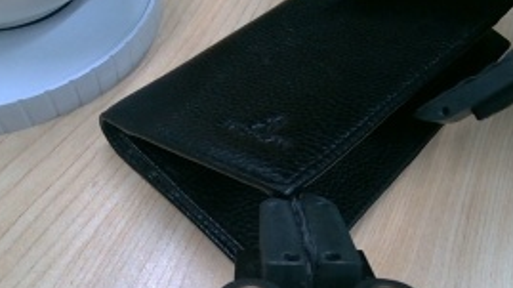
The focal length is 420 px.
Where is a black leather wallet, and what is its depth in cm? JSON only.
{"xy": [275, 119], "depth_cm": 12.7}
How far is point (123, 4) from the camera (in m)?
0.18
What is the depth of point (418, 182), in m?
0.18
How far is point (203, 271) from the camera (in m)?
0.15
